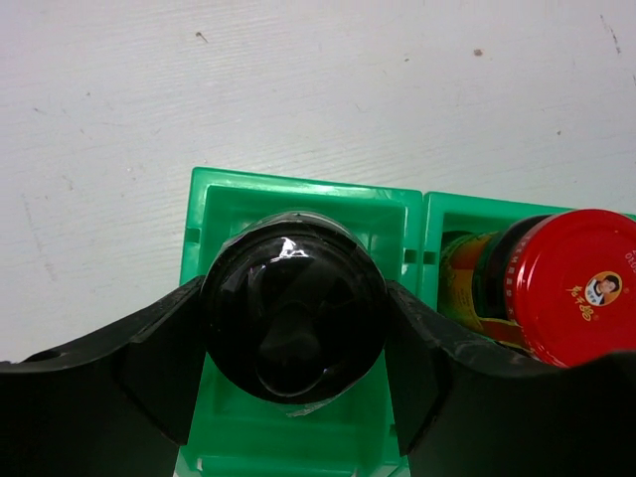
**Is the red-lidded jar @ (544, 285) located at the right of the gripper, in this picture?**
yep

